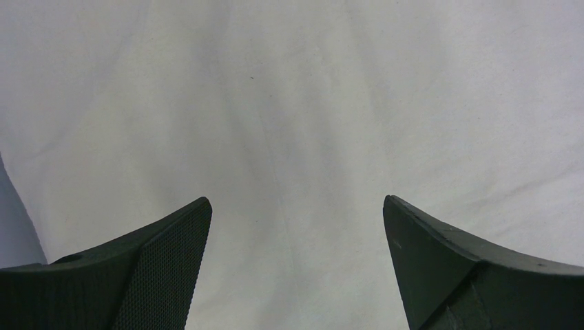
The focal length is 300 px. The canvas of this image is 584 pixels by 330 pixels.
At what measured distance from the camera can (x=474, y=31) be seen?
24.7cm

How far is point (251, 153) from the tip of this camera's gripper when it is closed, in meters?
0.114

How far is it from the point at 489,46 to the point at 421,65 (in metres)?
0.059

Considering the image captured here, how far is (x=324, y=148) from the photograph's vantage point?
0.253m

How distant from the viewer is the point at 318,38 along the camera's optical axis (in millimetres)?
247

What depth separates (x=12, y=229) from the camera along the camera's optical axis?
26.1 centimetres

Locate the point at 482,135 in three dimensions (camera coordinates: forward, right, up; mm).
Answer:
(252, 158, 25)

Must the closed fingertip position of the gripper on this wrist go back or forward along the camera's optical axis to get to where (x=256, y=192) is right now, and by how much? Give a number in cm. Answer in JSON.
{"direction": "forward", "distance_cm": 10.6}

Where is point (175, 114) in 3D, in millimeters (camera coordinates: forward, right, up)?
(251, -103, 43)

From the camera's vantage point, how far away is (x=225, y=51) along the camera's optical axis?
248 millimetres

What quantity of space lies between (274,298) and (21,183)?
244 millimetres

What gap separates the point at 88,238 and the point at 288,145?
0.635 feet

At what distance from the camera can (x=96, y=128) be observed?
9.91 inches

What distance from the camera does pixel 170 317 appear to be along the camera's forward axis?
10.1 cm

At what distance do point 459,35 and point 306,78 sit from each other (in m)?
0.134

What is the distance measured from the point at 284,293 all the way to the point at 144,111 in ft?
0.649

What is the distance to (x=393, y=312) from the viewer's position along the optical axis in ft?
0.855

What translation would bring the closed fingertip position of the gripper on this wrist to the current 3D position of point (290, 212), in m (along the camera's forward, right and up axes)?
(0.107, -0.006, -0.022)

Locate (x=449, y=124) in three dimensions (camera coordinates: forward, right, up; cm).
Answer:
(25.1, 12.9, 3.5)

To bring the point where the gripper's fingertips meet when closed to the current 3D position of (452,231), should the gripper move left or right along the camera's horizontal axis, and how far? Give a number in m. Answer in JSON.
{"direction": "right", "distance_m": 0.051}

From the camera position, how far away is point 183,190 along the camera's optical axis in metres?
0.255

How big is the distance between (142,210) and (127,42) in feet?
0.470
